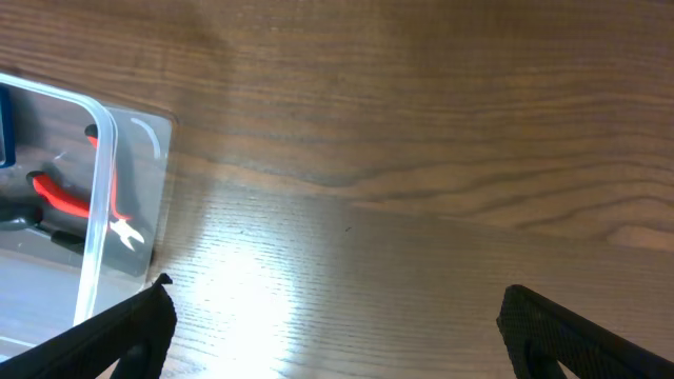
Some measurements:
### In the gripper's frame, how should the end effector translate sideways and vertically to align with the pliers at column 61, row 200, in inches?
9.3 inches to the left / 2.4 inches down

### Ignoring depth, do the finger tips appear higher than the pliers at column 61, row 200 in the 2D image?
no

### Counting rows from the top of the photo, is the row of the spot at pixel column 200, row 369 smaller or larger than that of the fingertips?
larger

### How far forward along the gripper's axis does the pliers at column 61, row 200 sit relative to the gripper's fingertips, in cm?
18.9 centimeters

